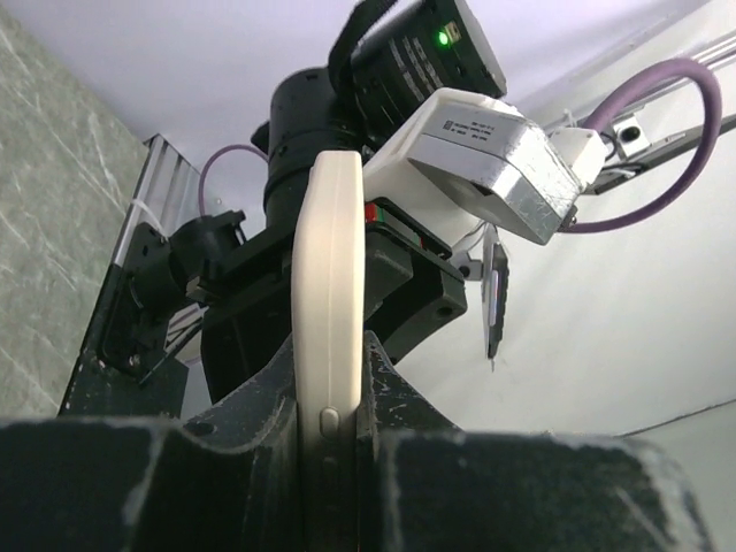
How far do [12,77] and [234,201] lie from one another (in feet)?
1.161

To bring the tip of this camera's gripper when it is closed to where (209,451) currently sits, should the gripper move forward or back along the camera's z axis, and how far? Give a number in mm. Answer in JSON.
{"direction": "back", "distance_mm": 108}

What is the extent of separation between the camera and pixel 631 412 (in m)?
2.078

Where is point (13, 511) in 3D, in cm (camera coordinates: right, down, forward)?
(-2.2, 1.5, 3.1)

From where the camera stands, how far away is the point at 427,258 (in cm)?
19.1

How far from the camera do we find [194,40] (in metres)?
0.624

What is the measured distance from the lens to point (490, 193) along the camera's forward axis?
0.481ft

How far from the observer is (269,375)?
10.2cm

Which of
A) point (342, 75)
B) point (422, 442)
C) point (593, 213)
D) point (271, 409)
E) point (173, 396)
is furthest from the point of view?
point (593, 213)

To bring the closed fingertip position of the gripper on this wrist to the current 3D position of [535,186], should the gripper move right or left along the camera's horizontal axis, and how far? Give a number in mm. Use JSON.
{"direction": "right", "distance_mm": 59}

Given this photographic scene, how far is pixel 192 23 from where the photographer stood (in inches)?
23.98

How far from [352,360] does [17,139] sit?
0.545 m

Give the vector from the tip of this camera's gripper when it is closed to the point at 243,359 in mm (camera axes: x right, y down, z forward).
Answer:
(-43, 16, 56)

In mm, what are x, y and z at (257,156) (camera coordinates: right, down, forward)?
(-171, -183, 762)

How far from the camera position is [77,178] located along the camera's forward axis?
533 millimetres

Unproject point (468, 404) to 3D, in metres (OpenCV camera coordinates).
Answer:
(0.359, 0.458, 1.775)

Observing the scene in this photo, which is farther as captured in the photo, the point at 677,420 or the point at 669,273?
the point at 677,420

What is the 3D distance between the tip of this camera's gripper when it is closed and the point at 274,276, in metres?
0.061

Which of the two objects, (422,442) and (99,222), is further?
(99,222)

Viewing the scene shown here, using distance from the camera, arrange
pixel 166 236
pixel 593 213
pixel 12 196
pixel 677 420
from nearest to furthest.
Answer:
pixel 12 196 → pixel 166 236 → pixel 593 213 → pixel 677 420

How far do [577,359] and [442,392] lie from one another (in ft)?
1.521

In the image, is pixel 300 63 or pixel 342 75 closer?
pixel 342 75

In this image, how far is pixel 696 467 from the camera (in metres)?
2.146

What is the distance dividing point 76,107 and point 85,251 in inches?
7.94

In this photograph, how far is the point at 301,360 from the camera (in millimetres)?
84

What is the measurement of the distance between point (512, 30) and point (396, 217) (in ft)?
2.156

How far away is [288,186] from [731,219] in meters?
1.369
